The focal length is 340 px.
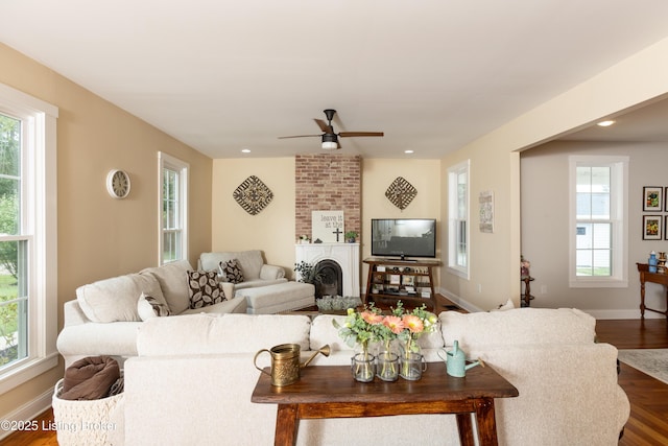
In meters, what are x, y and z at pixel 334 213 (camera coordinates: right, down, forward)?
(0.01, -0.16, 5.89)

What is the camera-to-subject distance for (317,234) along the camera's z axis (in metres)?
5.88

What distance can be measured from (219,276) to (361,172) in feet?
9.94

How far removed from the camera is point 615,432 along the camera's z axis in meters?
1.66

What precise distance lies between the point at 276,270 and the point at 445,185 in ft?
10.9

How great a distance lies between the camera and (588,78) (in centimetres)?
275

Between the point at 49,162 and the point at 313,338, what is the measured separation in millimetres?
2387

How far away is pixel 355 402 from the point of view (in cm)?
133

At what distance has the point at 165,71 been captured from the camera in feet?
8.52

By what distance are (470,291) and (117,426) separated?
4.65m

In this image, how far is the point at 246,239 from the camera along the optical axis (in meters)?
6.18

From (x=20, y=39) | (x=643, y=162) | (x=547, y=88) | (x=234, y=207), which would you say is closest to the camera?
(x=20, y=39)

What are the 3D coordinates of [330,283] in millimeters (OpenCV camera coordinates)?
(-62, 1035, 5824)

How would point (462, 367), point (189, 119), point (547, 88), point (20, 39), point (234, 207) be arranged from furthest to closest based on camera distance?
point (234, 207)
point (189, 119)
point (547, 88)
point (20, 39)
point (462, 367)

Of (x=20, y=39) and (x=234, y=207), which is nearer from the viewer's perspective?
(x=20, y=39)

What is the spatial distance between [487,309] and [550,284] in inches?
37.2

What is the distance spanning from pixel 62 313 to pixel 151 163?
1.99m

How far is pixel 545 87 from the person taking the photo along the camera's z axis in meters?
2.91

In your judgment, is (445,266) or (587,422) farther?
(445,266)

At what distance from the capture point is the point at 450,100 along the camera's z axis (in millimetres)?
3258

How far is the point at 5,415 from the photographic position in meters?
2.17

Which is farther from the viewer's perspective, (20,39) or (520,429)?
(20,39)

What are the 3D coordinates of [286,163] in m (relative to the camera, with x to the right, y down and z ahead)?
(-0.86, -1.07, 6.15)
